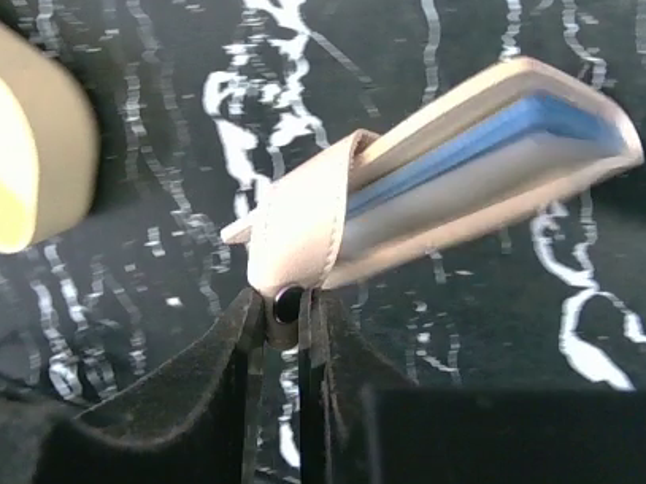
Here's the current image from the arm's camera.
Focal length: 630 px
### What's the camera's distance to the surface at (378, 61)?
(A) 46.8 cm (B) 10.5 cm (C) 98.7 cm (D) 22.2 cm
D

### What's the camera's distance to the surface at (403, 100)?
(A) 37.0 cm (B) 22.2 cm
B

### What's the camera's distance to the surface at (224, 372)?
(A) 5.8 cm (B) 9.0 cm (C) 13.9 cm
B

### What's the camera's distance to the surface at (430, 137)?
(A) 13.9 cm (B) 21.6 cm
A

### What's the camera's distance to the surface at (321, 43)?
(A) 23.2 cm (B) 38.6 cm
A

### What's the camera's distance to the surface at (51, 375)?
(A) 44.6 cm (B) 26.8 cm
A

### Report the depth value at the surface at (343, 70).
(A) 23.1 cm (B) 36.2 cm (C) 56.8 cm
A

